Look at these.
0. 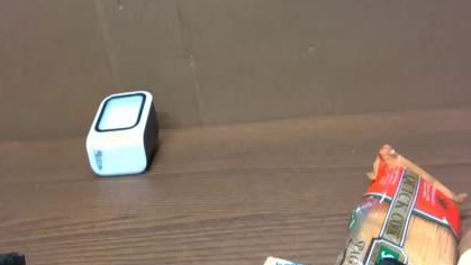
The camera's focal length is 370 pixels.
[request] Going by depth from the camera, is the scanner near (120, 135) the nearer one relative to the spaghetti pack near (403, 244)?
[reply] No
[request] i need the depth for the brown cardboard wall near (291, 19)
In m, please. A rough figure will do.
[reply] 0.56 m
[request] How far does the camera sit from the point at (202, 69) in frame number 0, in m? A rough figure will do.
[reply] 0.61 m
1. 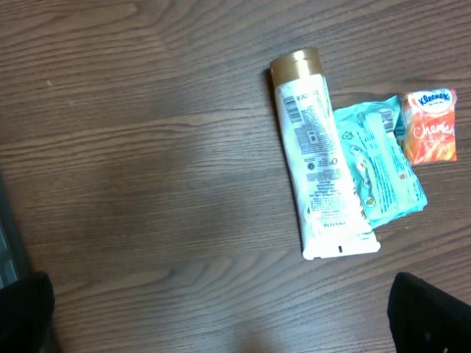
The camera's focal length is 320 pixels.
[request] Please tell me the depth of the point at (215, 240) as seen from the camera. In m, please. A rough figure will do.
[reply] 0.35 m
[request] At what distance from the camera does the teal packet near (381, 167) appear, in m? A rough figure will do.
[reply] 0.33 m
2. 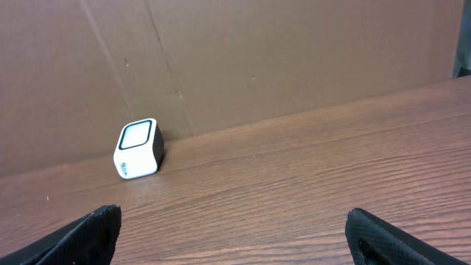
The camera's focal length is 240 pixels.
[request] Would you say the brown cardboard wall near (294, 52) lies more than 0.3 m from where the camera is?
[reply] Yes
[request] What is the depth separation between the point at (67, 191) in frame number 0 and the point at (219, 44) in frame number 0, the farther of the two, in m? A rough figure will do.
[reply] 0.09 m
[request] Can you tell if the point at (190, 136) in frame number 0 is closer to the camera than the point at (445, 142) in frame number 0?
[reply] No
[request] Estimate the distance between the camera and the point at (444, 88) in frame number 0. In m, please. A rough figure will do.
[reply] 0.58 m
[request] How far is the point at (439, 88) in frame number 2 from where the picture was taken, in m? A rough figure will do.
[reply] 0.56 m
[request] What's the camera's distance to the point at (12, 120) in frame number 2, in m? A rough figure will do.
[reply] 0.66 m
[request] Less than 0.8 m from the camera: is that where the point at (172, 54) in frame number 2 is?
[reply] Yes
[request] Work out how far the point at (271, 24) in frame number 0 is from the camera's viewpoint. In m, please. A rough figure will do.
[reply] 0.57 m
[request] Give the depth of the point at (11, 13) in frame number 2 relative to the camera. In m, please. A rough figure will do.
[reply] 0.55 m
